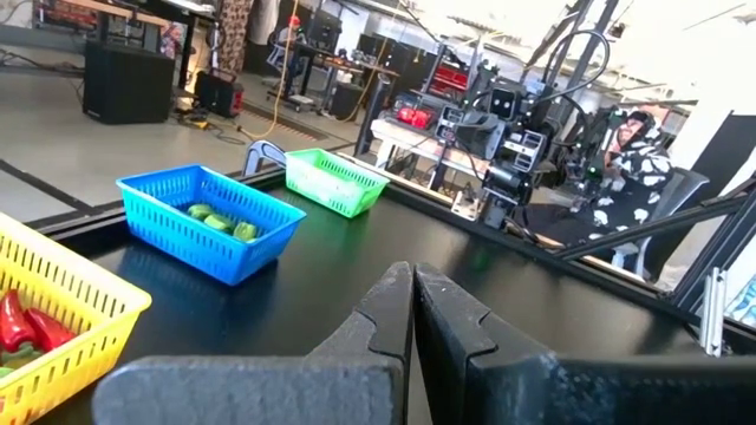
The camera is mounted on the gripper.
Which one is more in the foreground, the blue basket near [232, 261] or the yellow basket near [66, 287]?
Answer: I'd say the yellow basket.
